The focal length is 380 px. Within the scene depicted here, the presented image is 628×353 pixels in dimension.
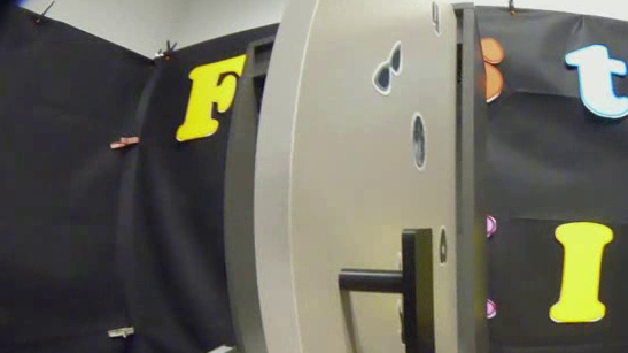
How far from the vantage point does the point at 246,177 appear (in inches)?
24.08

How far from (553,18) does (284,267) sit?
1071mm

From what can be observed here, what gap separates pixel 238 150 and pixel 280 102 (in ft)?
1.585

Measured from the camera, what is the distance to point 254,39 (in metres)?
1.063

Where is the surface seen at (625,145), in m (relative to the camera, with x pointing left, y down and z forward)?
(-0.733, -0.129, 0.693)

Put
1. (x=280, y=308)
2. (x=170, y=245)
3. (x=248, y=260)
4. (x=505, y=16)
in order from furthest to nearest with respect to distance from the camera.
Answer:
(x=170, y=245)
(x=505, y=16)
(x=248, y=260)
(x=280, y=308)

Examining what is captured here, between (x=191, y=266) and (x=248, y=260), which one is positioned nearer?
(x=248, y=260)

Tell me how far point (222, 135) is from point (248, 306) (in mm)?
609

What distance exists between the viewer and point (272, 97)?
13.0 centimetres

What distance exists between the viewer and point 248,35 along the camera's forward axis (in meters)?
1.079

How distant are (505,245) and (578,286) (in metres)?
0.223

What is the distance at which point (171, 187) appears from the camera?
43.38 inches

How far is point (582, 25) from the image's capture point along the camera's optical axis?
0.776m

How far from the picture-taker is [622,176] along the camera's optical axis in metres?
0.685

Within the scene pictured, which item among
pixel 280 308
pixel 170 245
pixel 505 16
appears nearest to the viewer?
pixel 280 308

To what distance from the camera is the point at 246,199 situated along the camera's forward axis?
1.993 feet

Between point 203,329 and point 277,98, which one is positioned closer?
point 277,98

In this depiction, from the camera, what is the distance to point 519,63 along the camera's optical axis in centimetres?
82.3

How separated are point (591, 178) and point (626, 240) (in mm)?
204

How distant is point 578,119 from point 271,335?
3.050 ft

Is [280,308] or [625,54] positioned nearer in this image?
[280,308]

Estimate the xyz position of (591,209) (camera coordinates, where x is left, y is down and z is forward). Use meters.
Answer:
(-0.643, 0.070, 0.706)

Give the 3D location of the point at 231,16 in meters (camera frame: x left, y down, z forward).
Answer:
(0.358, -0.633, 1.201)
